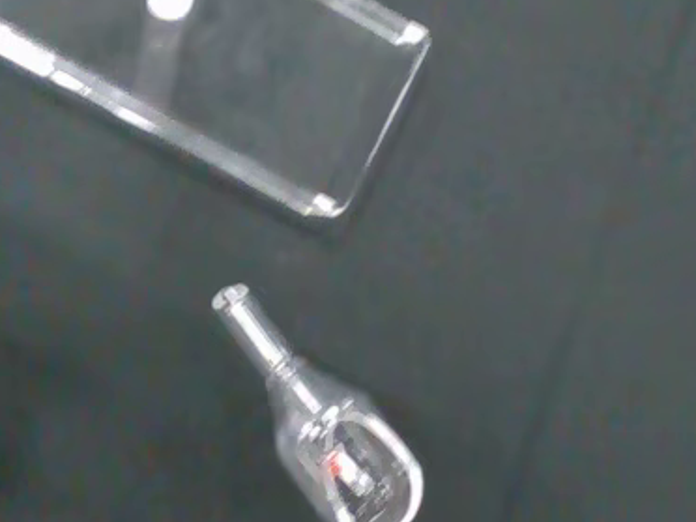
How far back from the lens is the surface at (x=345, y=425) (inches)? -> Close to 15.7 in.
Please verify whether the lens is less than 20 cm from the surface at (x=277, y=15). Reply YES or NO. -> NO.
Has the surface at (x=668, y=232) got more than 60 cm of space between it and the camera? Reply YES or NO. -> NO.
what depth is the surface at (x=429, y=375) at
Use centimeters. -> About 44.2 cm.
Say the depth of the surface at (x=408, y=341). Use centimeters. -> It's roughly 44.4 cm from the lens.
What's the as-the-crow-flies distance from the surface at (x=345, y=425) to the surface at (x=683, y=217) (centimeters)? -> Roughly 19.4 cm.
